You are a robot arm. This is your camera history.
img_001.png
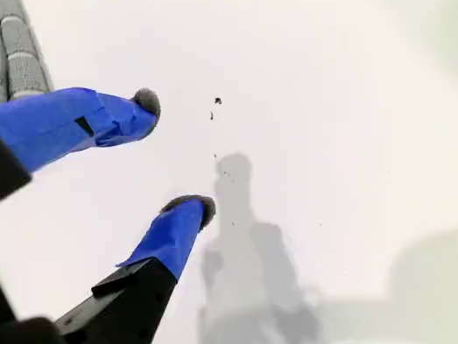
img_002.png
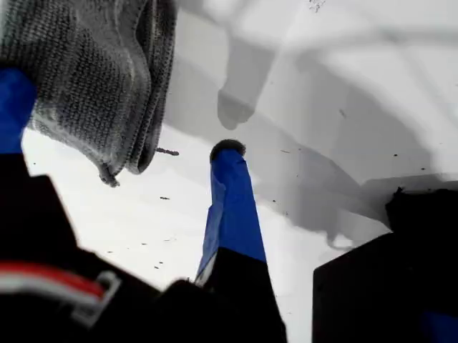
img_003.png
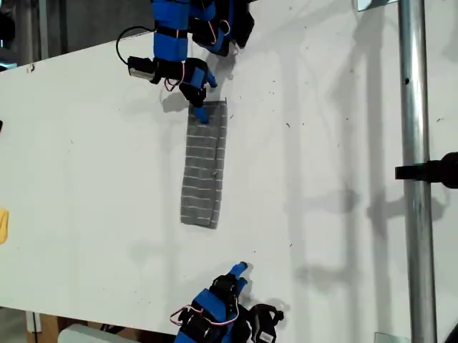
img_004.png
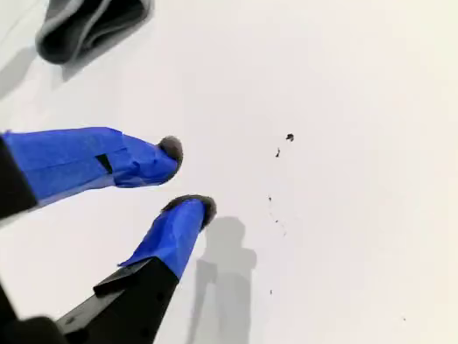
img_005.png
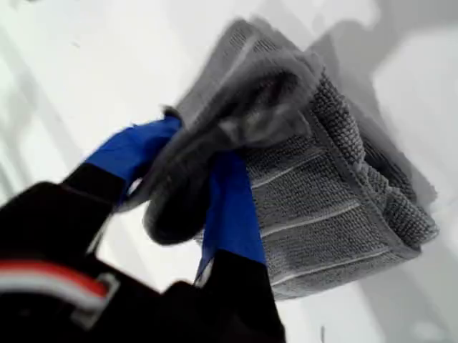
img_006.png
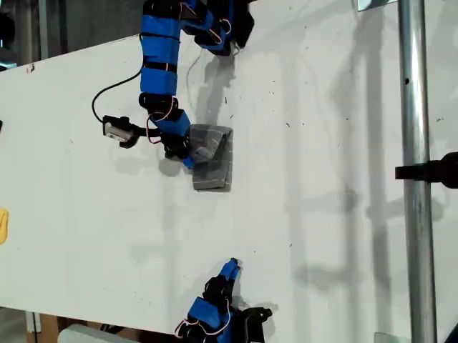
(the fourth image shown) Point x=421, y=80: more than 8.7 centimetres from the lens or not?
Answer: Yes.
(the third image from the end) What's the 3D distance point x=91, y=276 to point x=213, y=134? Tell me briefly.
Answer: My estimate is 9.2 centimetres.
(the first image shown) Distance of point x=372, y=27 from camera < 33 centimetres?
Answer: Yes.
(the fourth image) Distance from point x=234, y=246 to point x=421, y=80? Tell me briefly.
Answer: Roughly 9.8 centimetres.
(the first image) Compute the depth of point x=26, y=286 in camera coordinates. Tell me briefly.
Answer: The depth is 25.3 centimetres.
